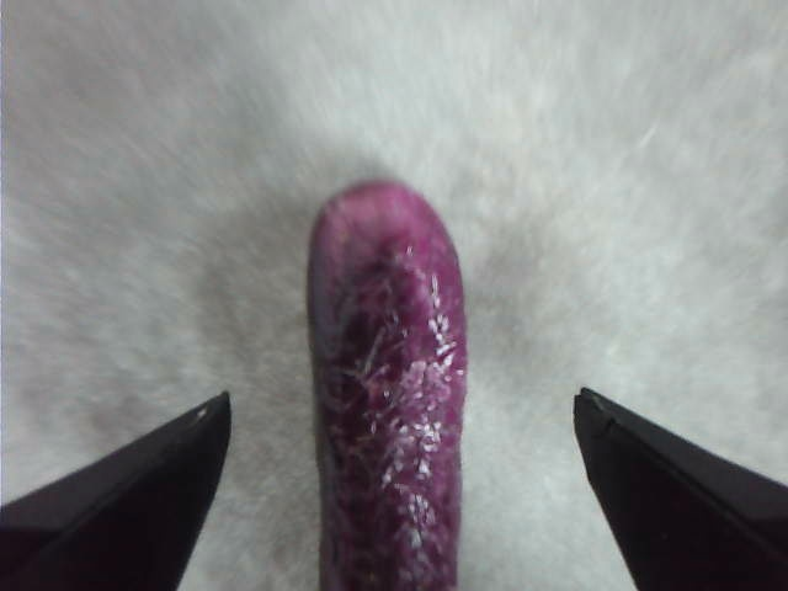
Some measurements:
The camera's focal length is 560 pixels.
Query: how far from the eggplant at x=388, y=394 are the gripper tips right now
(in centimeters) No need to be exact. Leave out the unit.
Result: 1
